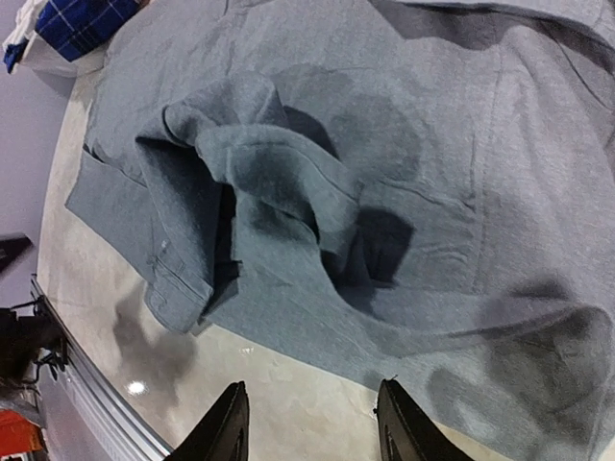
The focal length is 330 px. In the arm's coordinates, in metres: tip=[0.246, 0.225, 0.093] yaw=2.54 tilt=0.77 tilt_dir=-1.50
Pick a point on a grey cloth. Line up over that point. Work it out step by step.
Grey cloth: pixel (413, 154)
Where the gripper would land: (389, 349)
Gap right in the image ≈ 0.019 m
Gap up in the image ≈ 0.098 m
Image right, in the arm's axes = (cos(yaw), sin(yaw)) = (cos(2.54), sin(2.54)) = (-0.824, 0.566)
Image up, in the arm's axes = (-sin(yaw), cos(yaw)) = (-0.566, -0.824)
Move = gap right × image right + gap up × image up = 0.019 × (-0.824, 0.566) + 0.098 × (-0.566, -0.824) = (-0.071, -0.070) m
New position = tip + move = (0.246, 0.225) + (-0.071, -0.070) = (0.175, 0.155) m
Length of the move = √((-0.071)² + (-0.070)²) = 0.100 m
Lined up to begin with (within 0.02 m)? 0.100 ≥ 0.02, so no
